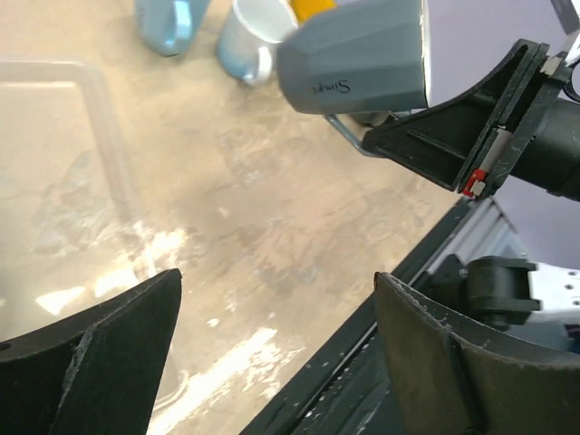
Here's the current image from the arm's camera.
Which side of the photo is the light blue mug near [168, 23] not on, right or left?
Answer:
Right.
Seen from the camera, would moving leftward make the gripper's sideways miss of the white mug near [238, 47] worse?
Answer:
No.
